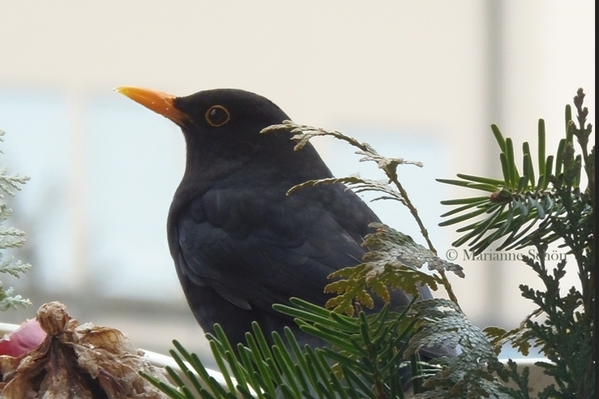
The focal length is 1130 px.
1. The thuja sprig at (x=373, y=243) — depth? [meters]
From where the picture was taken, the thuja sprig at (x=373, y=243) is about 0.36 meters away.
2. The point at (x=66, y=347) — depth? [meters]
From where the picture was taken, the point at (x=66, y=347) is about 0.40 meters away.
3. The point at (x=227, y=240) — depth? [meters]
From where the picture was taken, the point at (x=227, y=240) is about 0.62 meters away.
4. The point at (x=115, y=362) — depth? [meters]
From where the picture was taken, the point at (x=115, y=362) is about 0.40 meters away.
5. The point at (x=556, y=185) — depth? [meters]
From where the picture was taken, the point at (x=556, y=185) is about 0.36 meters away.
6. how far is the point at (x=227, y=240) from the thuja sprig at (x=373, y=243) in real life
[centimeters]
A string stretched from the thuja sprig at (x=373, y=243) to the point at (x=227, y=240) would measure 26 centimeters.
